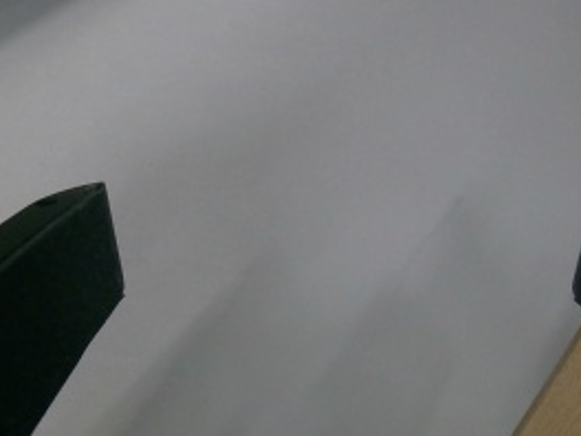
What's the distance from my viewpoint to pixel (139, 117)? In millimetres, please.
162 millimetres
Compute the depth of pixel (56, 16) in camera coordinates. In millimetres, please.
188 millimetres
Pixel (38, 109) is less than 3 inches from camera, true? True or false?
false
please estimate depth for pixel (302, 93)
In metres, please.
0.164 metres
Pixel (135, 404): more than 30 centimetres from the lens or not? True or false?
false
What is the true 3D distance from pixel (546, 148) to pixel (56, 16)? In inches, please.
7.3 inches
